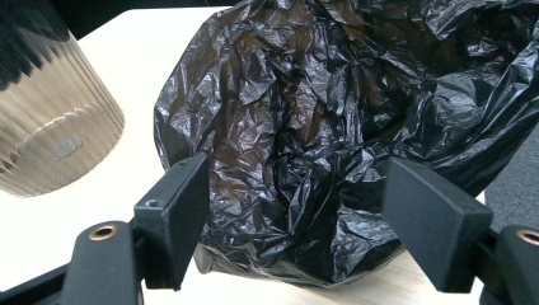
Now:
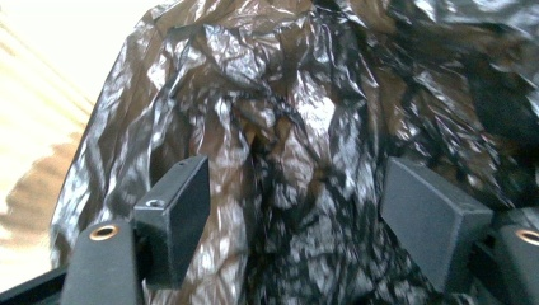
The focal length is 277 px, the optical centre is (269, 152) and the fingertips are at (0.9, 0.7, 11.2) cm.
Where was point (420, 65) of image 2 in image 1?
[384, 49]
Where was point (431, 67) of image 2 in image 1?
[391, 49]
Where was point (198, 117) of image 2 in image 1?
[246, 59]
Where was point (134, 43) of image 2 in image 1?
[205, 29]
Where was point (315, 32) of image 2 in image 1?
[316, 27]
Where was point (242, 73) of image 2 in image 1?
[272, 41]
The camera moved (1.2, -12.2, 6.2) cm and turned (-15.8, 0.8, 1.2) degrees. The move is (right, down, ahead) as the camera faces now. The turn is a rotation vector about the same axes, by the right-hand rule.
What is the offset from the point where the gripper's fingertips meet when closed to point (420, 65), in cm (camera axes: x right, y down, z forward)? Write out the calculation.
Match in image 1: (384, 49)
Lens distortion: small
With the camera's turn undone = (384, 49) rotated by (15.8, -0.8, -1.2) degrees = (394, -53)
Parallax in y = -53 - 65 = -118 px
Pixels from centre = -53 - 152 = -205 px
Depth = (focal length * move down - pixels from centre * move ahead) / parallax = (277 * (-12.2) - (-205) * 6.2) / (-118) = (-3379.4 - (-1271)) / (-118) = -2108.4 / (-118) = 17.9 cm
Right of the camera = (x - centre x) * depth / focal length = (420 - 269) * 17.9 / 277 = 9.8 cm
Down from the camera = (y - centre y) * depth / focal length = (65 - 152) * 17.9 / 277 = -5.6 cm
From the fingertips = (right, down, depth) - fingertips = (9.8, -5.6, 17.9) - (0.9, 0.7, 11.2) = (8.9, -6.3, 6.7) cm
If I closed now, would that point be between the fingertips? no
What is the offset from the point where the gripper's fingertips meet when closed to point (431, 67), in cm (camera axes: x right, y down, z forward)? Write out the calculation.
Match in image 1: (391, 49)
Lens distortion: small
With the camera's turn undone = (391, 49) rotated by (15.8, -0.8, -1.2) degrees = (402, -53)
Parallax in y = -53 - 67 = -120 px
Pixels from centre = -53 - 152 = -205 px
Depth = (focal length * move down - pixels from centre * move ahead) / parallax = (277 * (-12.2) - (-205) * 6.2) / (-120) = (-3379.4 - (-1271)) / (-120) = -2108.4 / (-120) = 17.6 cm
Right of the camera = (x - centre x) * depth / focal length = (431 - 269) * 17.6 / 277 = 10.3 cm
Down from the camera = (y - centre y) * depth / focal length = (67 - 152) * 17.6 / 277 = -5.4 cm
From the fingertips = (right, down, depth) - fingertips = (10.3, -5.4, 17.6) - (0.9, 0.7, 11.2) = (9.4, -6.1, 6.4) cm
If I closed now, would that point be between the fingertips? no
